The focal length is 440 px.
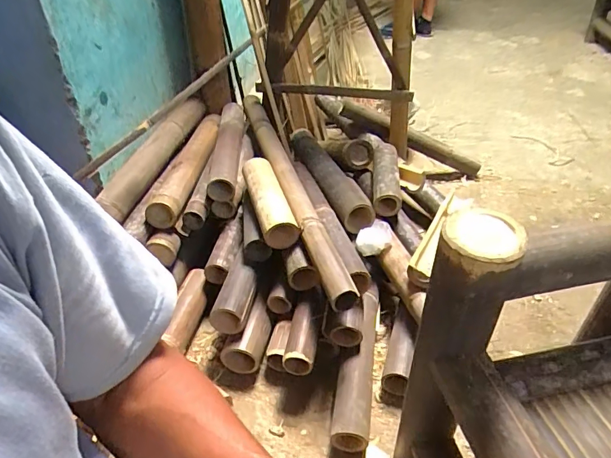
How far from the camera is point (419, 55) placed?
2.34 m

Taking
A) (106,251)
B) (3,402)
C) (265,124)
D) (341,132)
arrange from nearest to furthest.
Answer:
1. (3,402)
2. (106,251)
3. (265,124)
4. (341,132)

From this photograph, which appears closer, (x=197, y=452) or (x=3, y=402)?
(x=3, y=402)

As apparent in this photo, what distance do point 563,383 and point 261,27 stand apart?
1.06m

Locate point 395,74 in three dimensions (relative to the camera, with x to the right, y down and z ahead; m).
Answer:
(0.231, -0.396, 1.127)

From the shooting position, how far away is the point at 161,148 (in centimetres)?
112.3

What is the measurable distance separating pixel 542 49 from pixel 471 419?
2195 mm

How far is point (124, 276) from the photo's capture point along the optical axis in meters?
0.32

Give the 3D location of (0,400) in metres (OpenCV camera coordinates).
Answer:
(-0.128, 0.072, 0.184)

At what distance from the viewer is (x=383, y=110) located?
1.39 meters

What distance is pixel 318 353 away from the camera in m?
0.86

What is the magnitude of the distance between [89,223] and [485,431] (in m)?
0.40

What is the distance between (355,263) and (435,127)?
1073mm

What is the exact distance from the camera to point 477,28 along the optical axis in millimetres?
2445

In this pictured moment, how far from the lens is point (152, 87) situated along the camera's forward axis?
1.10 metres

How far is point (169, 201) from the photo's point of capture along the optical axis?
927mm

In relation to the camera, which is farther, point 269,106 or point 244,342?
point 269,106

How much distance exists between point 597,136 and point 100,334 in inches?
70.71

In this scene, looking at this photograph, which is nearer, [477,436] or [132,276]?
[132,276]

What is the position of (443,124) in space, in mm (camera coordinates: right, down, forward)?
(544, -414, 1732)

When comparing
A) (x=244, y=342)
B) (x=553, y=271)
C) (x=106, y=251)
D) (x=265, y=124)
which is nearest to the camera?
(x=106, y=251)

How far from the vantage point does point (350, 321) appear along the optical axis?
0.79m

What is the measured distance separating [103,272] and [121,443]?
0.14 m
